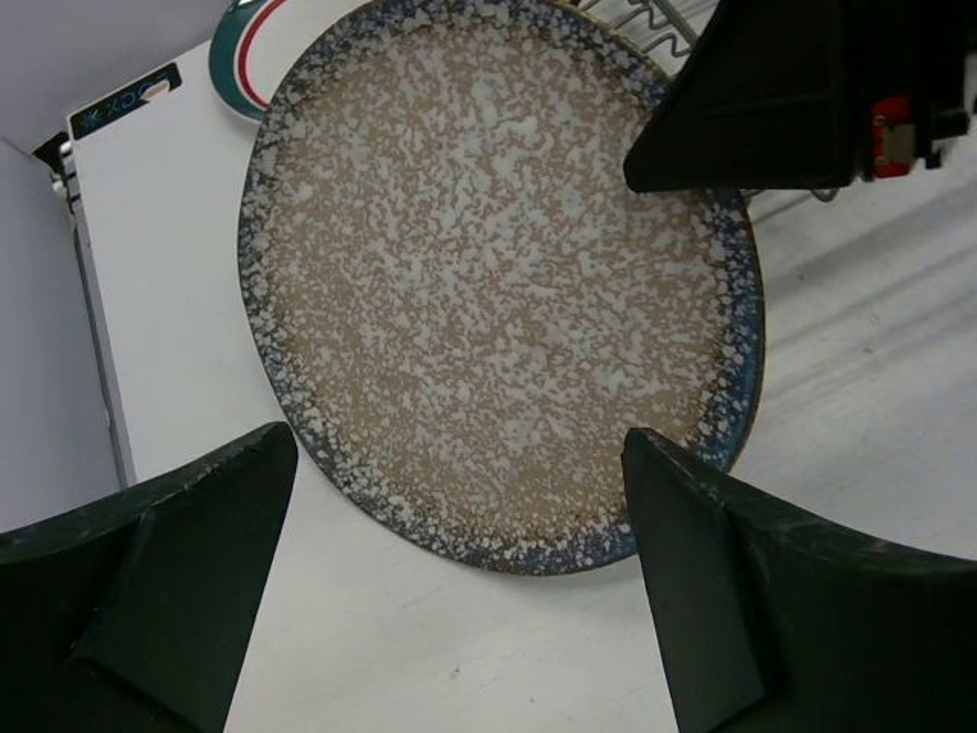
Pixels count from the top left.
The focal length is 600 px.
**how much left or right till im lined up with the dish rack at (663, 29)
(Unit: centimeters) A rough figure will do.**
13 to the right

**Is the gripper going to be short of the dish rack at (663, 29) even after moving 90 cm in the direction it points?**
No.

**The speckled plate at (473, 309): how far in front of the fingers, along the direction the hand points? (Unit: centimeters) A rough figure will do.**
12

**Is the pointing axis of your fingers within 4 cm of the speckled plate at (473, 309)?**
No.

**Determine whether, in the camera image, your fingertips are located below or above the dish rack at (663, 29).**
Below.

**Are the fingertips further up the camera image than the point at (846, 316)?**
No.

